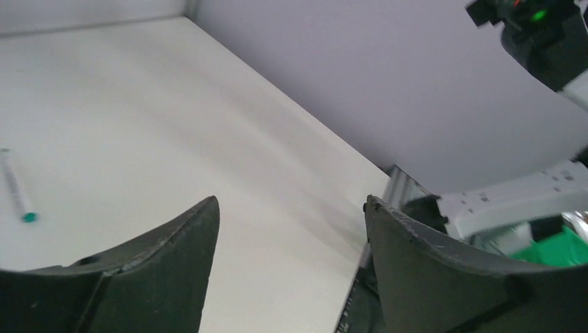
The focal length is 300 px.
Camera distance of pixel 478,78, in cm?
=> Depth: 64 cm.
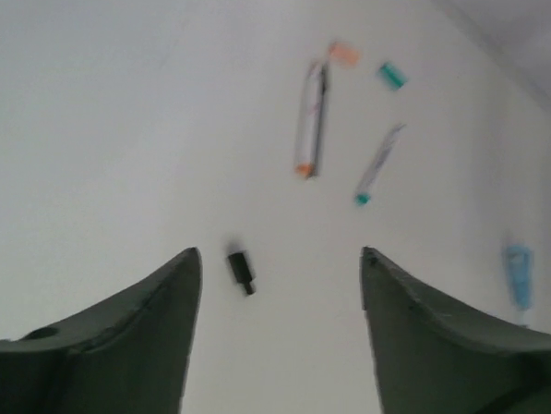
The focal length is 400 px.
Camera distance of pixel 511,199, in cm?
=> Depth: 56 cm.
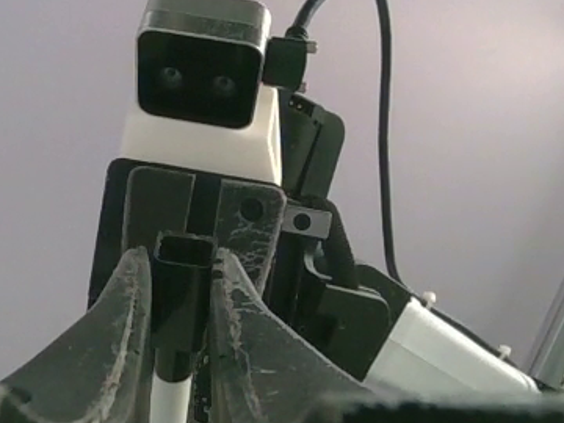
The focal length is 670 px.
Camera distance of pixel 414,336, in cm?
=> Depth: 39 cm.
